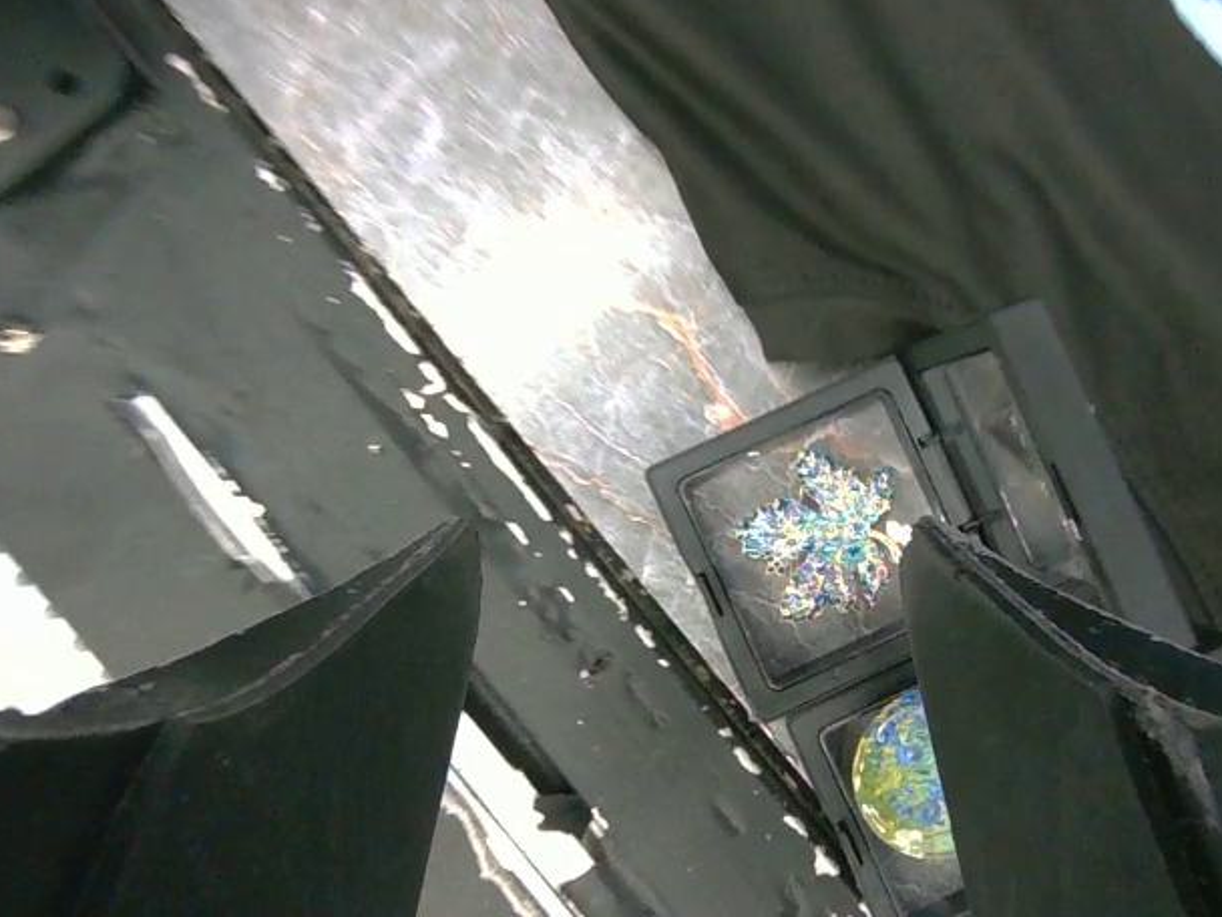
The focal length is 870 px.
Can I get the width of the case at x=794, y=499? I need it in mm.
68 mm
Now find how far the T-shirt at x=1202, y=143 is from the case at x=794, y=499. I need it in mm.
138 mm
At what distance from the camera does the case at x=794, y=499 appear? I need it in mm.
215 mm
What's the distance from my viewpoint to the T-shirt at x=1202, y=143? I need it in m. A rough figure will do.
0.22 m
